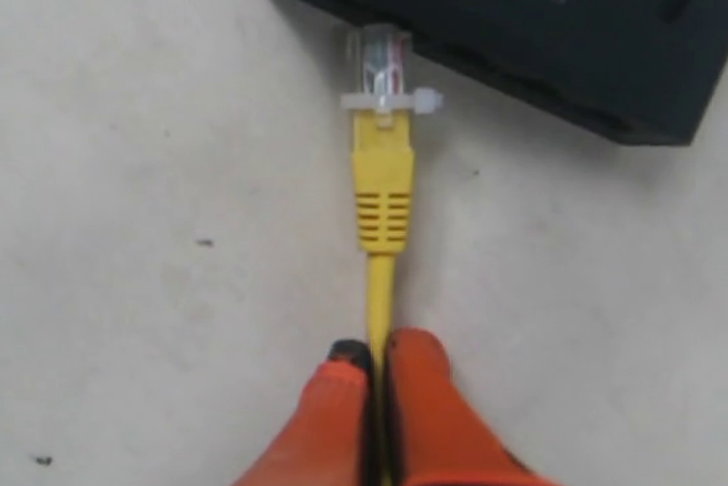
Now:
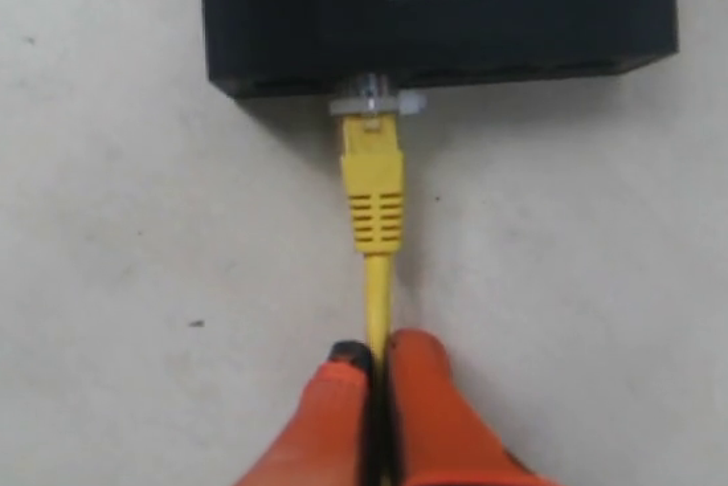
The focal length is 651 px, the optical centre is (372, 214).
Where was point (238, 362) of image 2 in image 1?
[238, 291]
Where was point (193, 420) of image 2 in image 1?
[180, 340]
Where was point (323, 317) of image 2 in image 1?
[333, 264]
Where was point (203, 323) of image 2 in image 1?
[210, 244]
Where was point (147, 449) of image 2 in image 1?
[126, 359]
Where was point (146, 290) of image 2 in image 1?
[159, 198]
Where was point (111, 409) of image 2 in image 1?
[98, 312]
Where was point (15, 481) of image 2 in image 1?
out of view
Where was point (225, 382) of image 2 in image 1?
[221, 308]
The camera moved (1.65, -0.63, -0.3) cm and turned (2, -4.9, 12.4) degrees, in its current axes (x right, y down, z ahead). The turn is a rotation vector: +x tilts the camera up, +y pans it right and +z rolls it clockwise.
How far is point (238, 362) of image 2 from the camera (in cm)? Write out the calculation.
Same point in image 1: (238, 291)
Lens distortion: small
Corrected for the turn = (238, 291) rotated by (-2, 4.9, -12.4) degrees = (316, 334)
Parallax in x = 316 - 238 = 78 px
Pixels from centre = 316 - 372 = -56 px
Depth = (focal length * move right - pixels from centre * move ahead) / parallax = (651 * 1.65 - (-56) * (-0.3)) / 78 = (1074.15 - 16.8) / 78 = 1057.35 / 78 = 13.6 cm
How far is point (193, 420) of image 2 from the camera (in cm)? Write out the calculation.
Same point in image 1: (180, 340)
Lens distortion: small
Corrected for the turn = (180, 340) rotated by (-2, 4.9, -12.4) degrees = (271, 393)
Parallax in x = 271 - 193 = 78 px
Pixels from centre = 271 - 372 = -101 px
Depth = (focal length * move right - pixels from centre * move ahead) / parallax = (651 * 1.65 - (-101) * (-0.3)) / 78 = (1074.15 - 30.3) / 78 = 1043.85 / 78 = 13.4 cm
